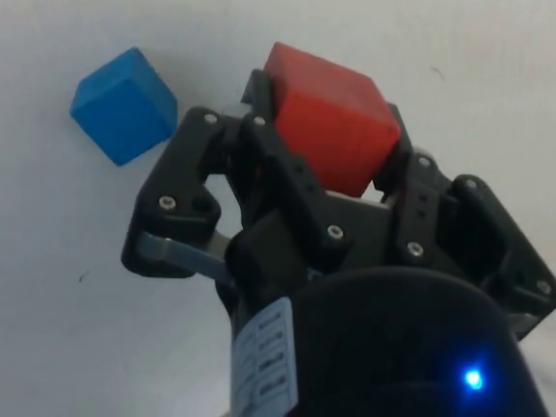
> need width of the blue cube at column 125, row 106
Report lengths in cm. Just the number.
6.4
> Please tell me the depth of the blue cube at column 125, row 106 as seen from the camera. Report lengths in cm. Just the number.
37.3
